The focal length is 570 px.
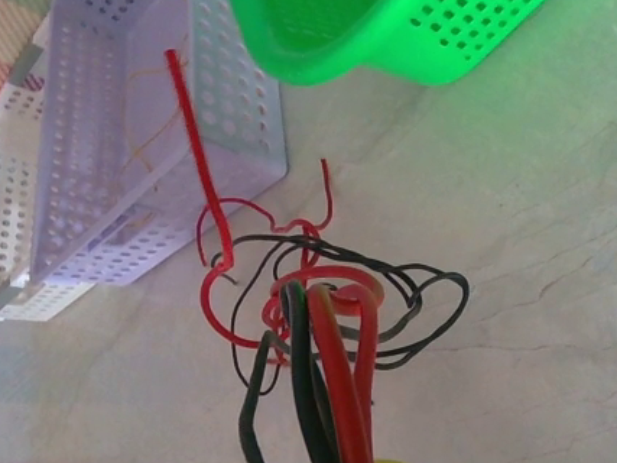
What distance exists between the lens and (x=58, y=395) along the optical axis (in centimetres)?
61.9

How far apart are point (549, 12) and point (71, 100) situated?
471 mm

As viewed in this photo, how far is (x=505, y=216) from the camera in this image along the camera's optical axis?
0.867 feet

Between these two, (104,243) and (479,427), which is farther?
(104,243)

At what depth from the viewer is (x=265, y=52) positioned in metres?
0.271

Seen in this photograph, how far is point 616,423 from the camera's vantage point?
20.5 cm

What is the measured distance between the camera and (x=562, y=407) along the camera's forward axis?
0.221 metres

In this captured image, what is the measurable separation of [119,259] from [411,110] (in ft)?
0.907

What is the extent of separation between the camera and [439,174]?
0.982 feet

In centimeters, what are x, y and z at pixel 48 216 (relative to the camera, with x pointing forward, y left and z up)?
(52.1, 22.9, 1.2)

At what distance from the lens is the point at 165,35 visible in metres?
0.594

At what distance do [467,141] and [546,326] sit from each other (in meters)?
0.106

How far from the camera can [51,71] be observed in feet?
1.925

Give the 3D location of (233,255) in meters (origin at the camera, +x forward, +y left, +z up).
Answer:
(0.426, 0.055, -0.018)

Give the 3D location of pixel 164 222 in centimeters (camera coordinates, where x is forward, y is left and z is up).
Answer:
(42.6, 10.5, 0.6)

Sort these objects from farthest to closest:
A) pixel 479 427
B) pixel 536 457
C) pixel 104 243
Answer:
pixel 104 243
pixel 479 427
pixel 536 457

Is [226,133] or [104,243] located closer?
[226,133]

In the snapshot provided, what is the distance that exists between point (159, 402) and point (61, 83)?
335 millimetres

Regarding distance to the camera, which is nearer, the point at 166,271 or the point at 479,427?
the point at 479,427

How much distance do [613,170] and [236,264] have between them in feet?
0.879

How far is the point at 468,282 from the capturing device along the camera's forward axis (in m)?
0.270

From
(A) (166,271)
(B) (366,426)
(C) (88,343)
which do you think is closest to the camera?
(B) (366,426)

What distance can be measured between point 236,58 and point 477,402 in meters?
0.276
